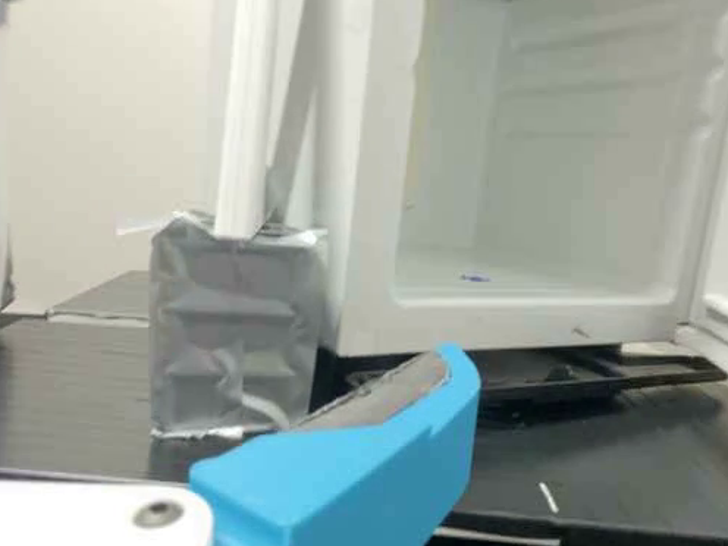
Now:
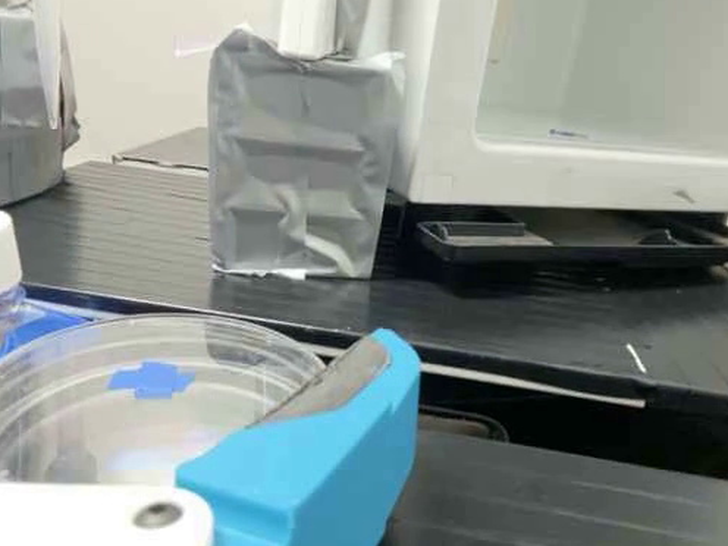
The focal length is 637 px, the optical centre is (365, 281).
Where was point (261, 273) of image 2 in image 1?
[200, 435]
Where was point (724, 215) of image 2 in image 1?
[618, 345]
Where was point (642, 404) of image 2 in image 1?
[557, 543]
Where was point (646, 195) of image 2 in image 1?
[548, 334]
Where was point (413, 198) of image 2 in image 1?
[341, 353]
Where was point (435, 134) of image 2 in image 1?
[358, 295]
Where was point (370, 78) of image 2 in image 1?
[298, 253]
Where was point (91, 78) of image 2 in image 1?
[21, 223]
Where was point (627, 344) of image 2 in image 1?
[541, 483]
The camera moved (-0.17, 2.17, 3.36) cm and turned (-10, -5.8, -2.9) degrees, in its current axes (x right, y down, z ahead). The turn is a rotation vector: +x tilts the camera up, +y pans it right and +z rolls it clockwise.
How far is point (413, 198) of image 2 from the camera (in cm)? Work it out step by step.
Same point in image 1: (341, 353)
Lens distortion: small
With the camera's turn undone = (341, 353) rotated by (10, 5.8, 2.9) degrees = (405, 242)
Disparity in y = 242 − 198 = 44 px
Pixels from centre = 242 − 281 = -39 px
Depth = (focal length × move down − pixels from centre × move ahead) / disparity = (637 × 2.17 − (-39) × 3.36) / 44 = (1382.29 − (-131.04)) / 44 = 1513.33 / 44 = 34.4 cm
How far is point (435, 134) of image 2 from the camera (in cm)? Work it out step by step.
Same point in image 1: (358, 295)
Lens distortion: small
With the camera's turn undone = (358, 295) rotated by (10, 5.8, 2.9) degrees = (425, 184)
Disparity in y = 184 − 134 = 50 px
Pixels from centre = 184 − 281 = -97 px
Depth = (focal length × move down − pixels from centre × move ahead) / disparity = (637 × 2.17 − (-97) × 3.36) / 50 = (1382.29 − (-325.92)) / 50 = 1708.21 / 50 = 34.2 cm
